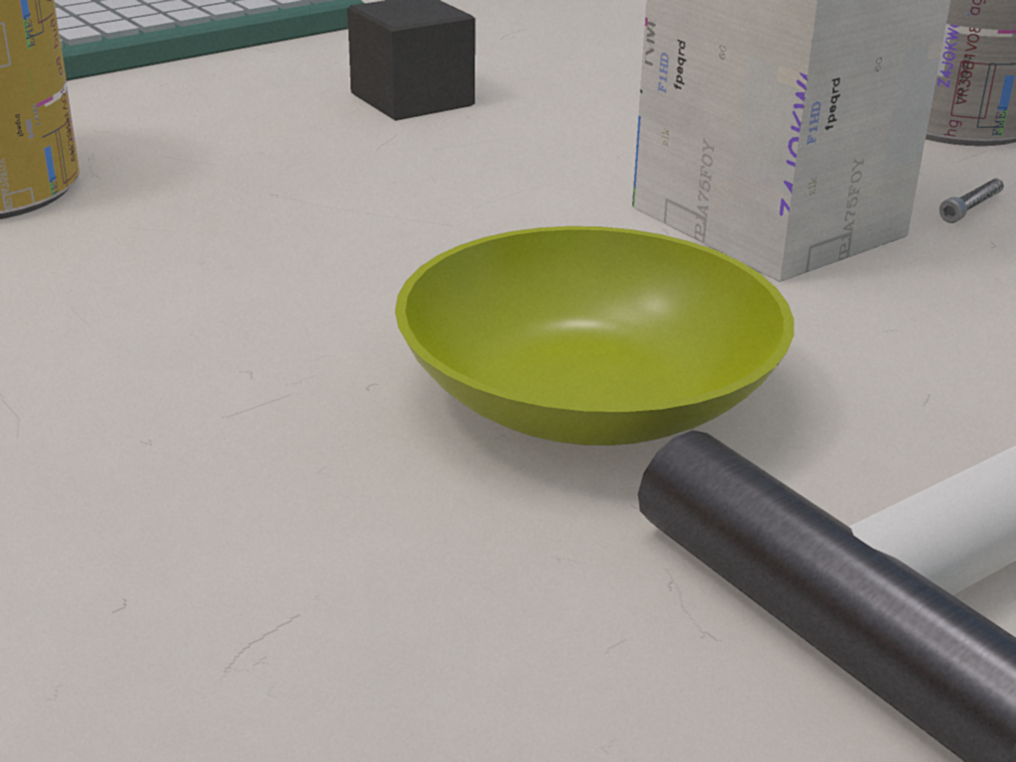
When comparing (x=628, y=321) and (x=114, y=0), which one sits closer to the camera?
(x=628, y=321)

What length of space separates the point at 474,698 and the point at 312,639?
4.2cm

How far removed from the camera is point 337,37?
714 millimetres

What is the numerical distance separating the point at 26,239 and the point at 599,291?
21.1cm

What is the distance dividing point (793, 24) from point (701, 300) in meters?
0.094

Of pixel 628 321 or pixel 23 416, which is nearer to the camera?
pixel 23 416

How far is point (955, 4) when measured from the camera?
565 millimetres

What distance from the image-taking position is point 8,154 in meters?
0.496

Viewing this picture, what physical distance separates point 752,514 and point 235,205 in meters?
0.280

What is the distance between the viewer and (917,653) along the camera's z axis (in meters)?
0.281

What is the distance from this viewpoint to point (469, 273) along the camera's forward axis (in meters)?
0.428

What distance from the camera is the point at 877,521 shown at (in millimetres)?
314

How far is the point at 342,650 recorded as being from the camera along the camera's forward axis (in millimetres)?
310

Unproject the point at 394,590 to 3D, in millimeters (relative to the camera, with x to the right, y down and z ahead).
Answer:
(-27, 50, 328)

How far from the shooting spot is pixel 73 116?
1.984 ft

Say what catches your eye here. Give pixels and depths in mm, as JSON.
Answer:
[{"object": "block", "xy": [412, 57], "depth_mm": 596}]

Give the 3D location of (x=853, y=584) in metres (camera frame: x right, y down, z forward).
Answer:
(0.074, 0.044, 0.295)

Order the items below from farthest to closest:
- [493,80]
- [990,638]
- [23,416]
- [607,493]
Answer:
[493,80] → [23,416] → [607,493] → [990,638]
